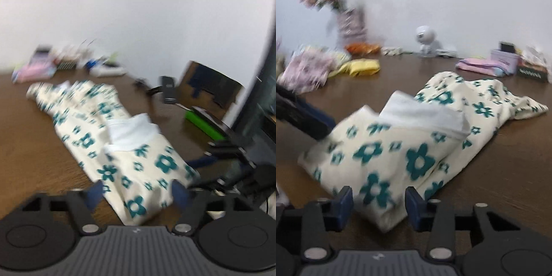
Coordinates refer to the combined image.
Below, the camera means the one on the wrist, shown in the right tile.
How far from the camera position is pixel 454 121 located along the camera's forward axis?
0.22 m

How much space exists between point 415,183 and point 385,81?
15.84 inches

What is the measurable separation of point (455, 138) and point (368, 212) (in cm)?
11.7

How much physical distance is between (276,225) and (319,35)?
166.8cm

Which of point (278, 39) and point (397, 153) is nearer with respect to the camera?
point (397, 153)

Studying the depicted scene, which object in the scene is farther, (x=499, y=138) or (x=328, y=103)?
(x=328, y=103)

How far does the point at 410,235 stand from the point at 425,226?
3.45 inches

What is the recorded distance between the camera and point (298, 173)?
0.748ft

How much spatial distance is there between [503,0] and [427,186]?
0.75m

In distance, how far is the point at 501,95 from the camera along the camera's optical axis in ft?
1.24

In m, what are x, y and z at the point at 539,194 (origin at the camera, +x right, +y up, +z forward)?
(0.141, -0.060, 0.200)

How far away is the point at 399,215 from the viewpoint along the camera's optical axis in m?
0.17

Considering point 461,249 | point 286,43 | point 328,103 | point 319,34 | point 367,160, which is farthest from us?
point 286,43

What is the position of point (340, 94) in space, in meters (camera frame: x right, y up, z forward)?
(-0.168, 0.102, 0.462)

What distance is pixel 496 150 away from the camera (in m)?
0.27

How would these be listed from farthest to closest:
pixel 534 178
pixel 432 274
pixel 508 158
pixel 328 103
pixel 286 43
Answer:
1. pixel 286 43
2. pixel 328 103
3. pixel 508 158
4. pixel 534 178
5. pixel 432 274

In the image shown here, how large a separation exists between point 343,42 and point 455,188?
1101 mm

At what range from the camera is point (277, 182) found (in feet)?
0.69

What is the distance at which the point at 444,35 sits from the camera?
83.4cm

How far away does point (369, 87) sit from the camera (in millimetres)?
493

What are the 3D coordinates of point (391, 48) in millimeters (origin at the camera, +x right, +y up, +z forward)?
(-91, 402, 892)

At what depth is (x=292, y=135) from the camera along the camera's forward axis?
0.999 feet

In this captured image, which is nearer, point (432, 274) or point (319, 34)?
point (432, 274)
